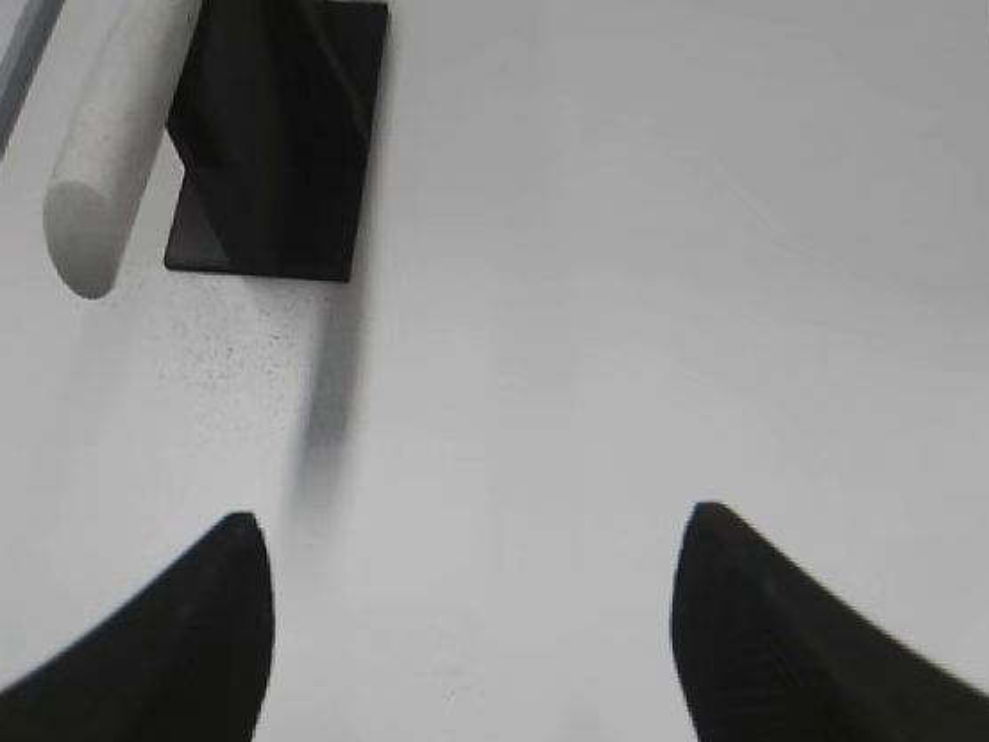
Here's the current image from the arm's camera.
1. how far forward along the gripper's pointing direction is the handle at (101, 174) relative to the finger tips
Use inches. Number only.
4.8
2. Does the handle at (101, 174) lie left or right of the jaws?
left
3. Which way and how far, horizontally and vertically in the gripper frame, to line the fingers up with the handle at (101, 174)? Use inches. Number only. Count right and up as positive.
(-3.5, 1.3)
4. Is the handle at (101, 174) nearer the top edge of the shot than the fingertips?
yes
